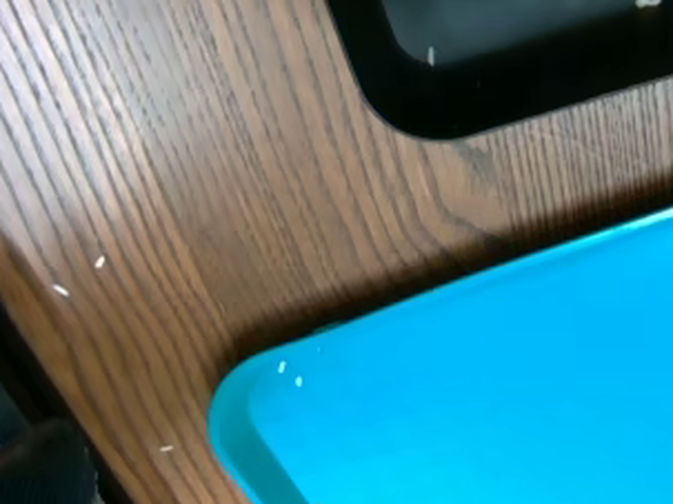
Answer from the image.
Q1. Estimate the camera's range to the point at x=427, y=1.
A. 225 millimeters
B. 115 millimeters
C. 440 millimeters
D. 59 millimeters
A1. A

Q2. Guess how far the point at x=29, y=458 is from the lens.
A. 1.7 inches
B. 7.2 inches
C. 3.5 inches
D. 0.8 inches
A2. C

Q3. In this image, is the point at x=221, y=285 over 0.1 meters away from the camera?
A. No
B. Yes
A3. B

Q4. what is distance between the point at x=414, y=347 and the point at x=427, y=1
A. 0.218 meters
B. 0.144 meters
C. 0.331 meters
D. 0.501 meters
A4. B

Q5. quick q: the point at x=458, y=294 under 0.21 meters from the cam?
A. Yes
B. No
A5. B

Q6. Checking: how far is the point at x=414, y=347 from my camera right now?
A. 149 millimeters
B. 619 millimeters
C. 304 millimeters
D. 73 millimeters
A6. C

